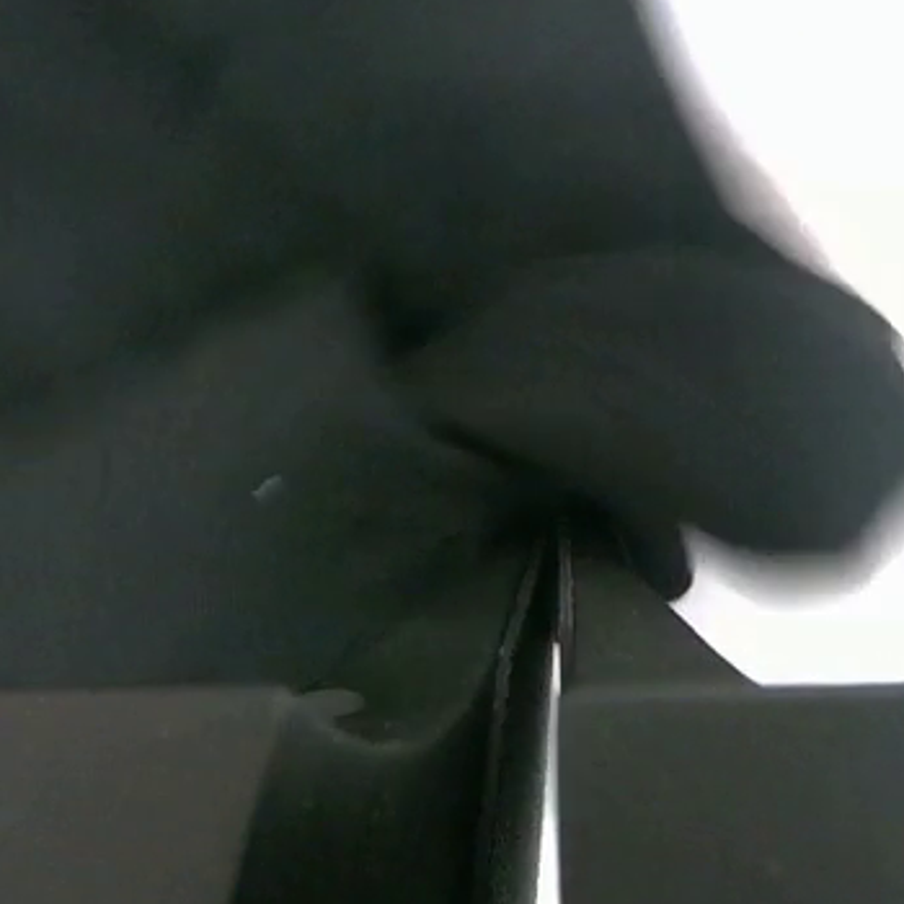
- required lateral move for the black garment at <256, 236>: left
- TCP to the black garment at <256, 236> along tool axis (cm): 3.7
